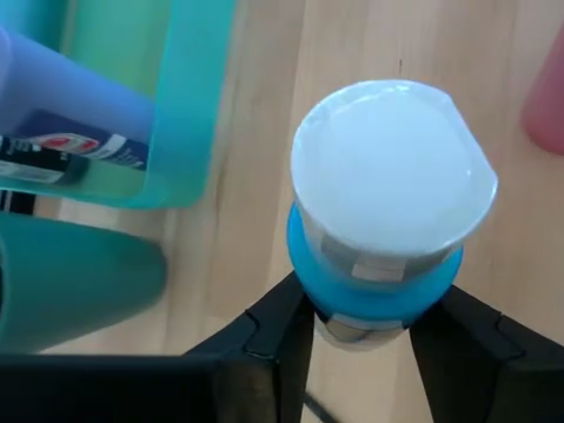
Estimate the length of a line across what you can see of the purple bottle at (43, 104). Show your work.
True span ~ 4.5 cm
Edges: (34, 142), (56, 52)
Span in the image = sqrt((56 - 34)**2 + (142 - 52)**2) = 93 px
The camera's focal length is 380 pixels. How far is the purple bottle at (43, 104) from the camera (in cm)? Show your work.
Distance = focal length * true span / span in the image = 380 * 4.5 / 93 = 18.4 cm
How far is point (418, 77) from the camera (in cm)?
24.3
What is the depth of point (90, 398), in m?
0.036
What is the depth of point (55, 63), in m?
0.183
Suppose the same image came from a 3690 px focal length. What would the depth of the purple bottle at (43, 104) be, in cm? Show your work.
Distance = focal length * true span / span in the image = 3690 * 4.5 / 93 = 178.5 cm
